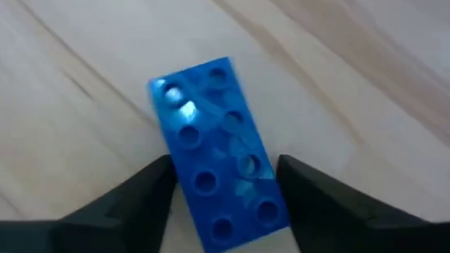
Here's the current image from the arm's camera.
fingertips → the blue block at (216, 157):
0.023 m
